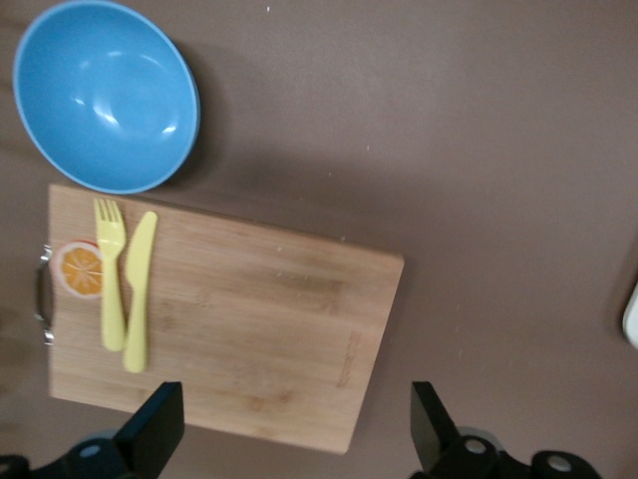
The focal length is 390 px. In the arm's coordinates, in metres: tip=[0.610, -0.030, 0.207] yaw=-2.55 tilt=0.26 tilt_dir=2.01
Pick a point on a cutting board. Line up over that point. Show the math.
Cutting board: at (269, 316)
Where the gripper would land: (319, 237)
Offset right in the picture ≈ -0.050 m
Offset up in the picture ≈ -0.080 m
Picture right, in the arm's axes = (cos(yaw), sin(yaw)) = (cos(-2.55), sin(-2.55)) = (-0.830, -0.558)
Picture up, in the arm's axes = (-sin(yaw), cos(yaw)) = (0.558, -0.830)
Move = offset right · picture right + offset up · picture up = -0.050 · (-0.830, -0.558) + (-0.080) · (0.558, -0.830) = (-0.003, 0.094) m
Target = tip + move = (0.610, -0.030) + (-0.003, 0.094) = (0.607, 0.064) m
Length of the move = √((-0.003)² + 0.094²) = 0.094 m
Lined up before the move (within 0.02 m)? 0.094 ≥ 0.02, so no
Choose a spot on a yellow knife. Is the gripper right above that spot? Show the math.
Yellow knife: at (138, 258)
Where the gripper would land: (319, 237)
Offset right in the picture ≈ -0.170 m
Offset up in the picture ≈ -0.017 m
Picture right, in the arm's axes = (cos(yaw), sin(yaw)) = (cos(-2.55), sin(-2.55)) = (-0.830, -0.558)
Picture up, in the arm's axes = (-sin(yaw), cos(yaw)) = (0.558, -0.830)
Move = offset right · picture right + offset up · picture up = -0.170 · (-0.830, -0.558) + (-0.017) · (0.558, -0.830) = (0.132, 0.109) m
Target = tip + move = (0.610, -0.030) + (0.132, 0.109) = (0.742, 0.079) m
Length of the move = √(0.132² + 0.109²) = 0.171 m
Lined up (within 0.02 m)? 0.171 ≥ 0.02, so no
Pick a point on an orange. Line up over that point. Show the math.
Orange: at (78, 258)
Where the gripper would land: (319, 237)
Offset right in the picture ≈ -0.227 m
Offset up in the picture ≈ -0.017 m
Picture right, in the arm's axes = (cos(yaw), sin(yaw)) = (cos(-2.55), sin(-2.55)) = (-0.830, -0.558)
Picture up, in the arm's axes = (-sin(yaw), cos(yaw)) = (0.558, -0.830)
Move = offset right · picture right + offset up · picture up = -0.227 · (-0.830, -0.558) + (-0.017) · (0.558, -0.830) = (0.179, 0.141) m
Target = tip + move = (0.610, -0.030) + (0.179, 0.141) = (0.789, 0.111) m
Length of the move = √(0.179² + 0.141²) = 0.228 m
Lined up before the move (within 0.02 m)? 0.228 ≥ 0.02, so no
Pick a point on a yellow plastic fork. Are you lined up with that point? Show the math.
Yellow plastic fork: at (110, 225)
Where the gripper would land: (319, 237)
Offset right in the picture ≈ -0.189 m
Offset up in the picture ≈ 0.016 m
Picture right, in the arm's axes = (cos(yaw), sin(yaw)) = (cos(-2.55), sin(-2.55)) = (-0.830, -0.558)
Picture up, in the arm's axes = (-sin(yaw), cos(yaw)) = (0.558, -0.830)
Move = offset right · picture right + offset up · picture up = -0.189 · (-0.830, -0.558) + 0.016 · (0.558, -0.830) = (0.166, 0.092) m
Target = tip + move = (0.610, -0.030) + (0.166, 0.092) = (0.776, 0.062) m
Length of the move = √(0.166² + 0.092²) = 0.190 m
Lined up (within 0.02 m)? 0.190 ≥ 0.02, so no
